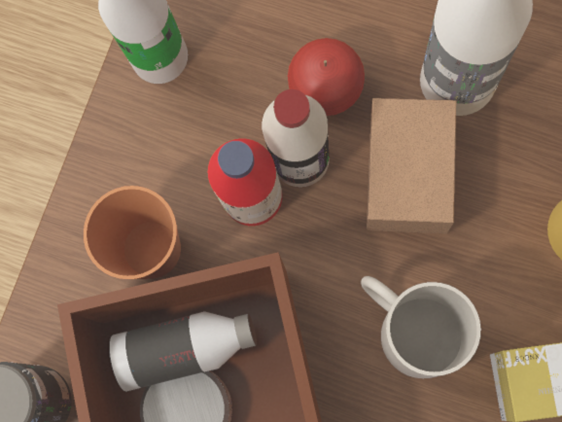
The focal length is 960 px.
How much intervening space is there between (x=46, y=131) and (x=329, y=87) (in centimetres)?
102.1

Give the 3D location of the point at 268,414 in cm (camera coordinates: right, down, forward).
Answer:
(-1.2, 19.6, 91.9)

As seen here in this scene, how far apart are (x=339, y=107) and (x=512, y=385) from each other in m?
0.306

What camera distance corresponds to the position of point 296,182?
3.094 ft

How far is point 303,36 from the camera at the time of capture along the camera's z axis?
39.12 inches

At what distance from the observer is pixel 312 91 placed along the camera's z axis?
918mm

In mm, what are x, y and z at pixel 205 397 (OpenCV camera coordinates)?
(-71, 174, 891)

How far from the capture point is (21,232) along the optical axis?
1772 mm

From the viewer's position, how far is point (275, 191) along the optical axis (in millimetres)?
889

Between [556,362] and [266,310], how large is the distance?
0.275 m

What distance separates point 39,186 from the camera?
178.8 cm

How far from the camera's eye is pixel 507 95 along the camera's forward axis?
968mm

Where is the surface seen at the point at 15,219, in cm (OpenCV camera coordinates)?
(-49.9, 1.5, 177.8)

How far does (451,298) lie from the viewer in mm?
864

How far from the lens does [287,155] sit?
842 mm
